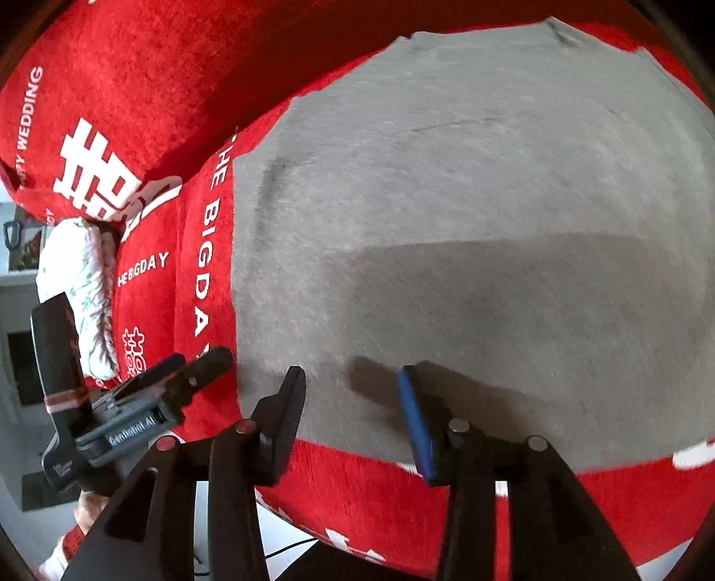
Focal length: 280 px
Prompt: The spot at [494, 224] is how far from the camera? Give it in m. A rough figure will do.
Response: I'd estimate 0.12 m.

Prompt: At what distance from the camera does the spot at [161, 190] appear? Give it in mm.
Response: 403 mm, roughly.

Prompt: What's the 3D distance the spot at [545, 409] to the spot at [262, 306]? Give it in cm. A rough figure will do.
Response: Around 19 cm, point to point.

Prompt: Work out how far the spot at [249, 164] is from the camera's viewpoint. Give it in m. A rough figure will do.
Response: 0.22 m from the camera.

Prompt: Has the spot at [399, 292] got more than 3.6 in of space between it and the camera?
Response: Yes

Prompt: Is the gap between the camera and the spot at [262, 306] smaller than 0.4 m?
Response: Yes

